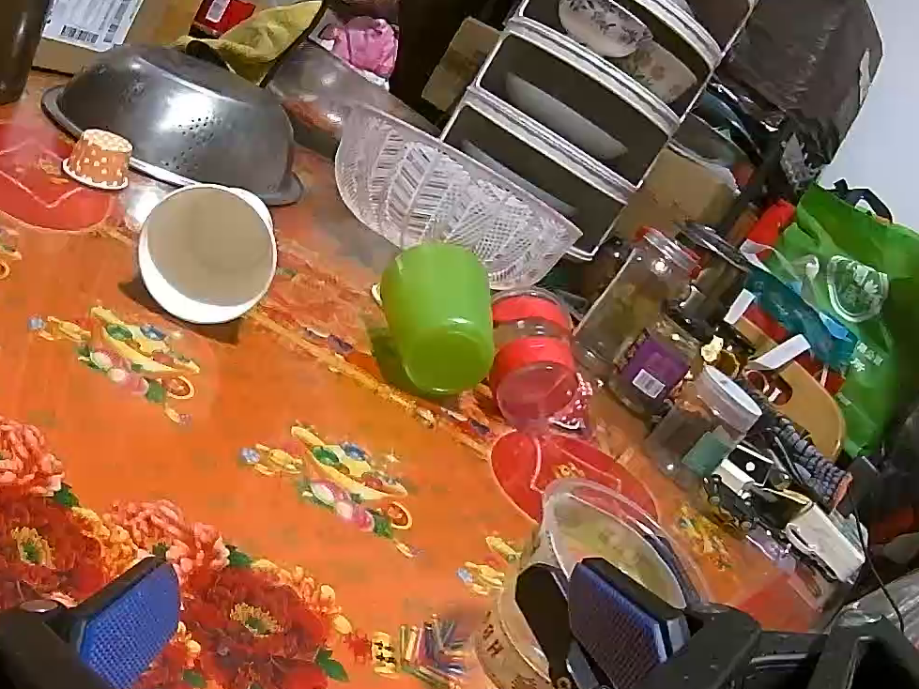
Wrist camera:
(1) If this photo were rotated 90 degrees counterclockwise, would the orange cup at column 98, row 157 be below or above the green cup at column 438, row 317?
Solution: Below.
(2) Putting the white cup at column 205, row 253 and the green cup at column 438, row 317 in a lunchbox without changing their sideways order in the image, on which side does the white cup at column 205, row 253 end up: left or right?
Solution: Left.
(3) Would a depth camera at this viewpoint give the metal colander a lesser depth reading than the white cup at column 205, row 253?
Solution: No.
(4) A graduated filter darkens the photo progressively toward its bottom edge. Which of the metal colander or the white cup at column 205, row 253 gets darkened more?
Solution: The white cup.
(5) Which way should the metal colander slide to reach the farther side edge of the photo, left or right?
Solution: Right.
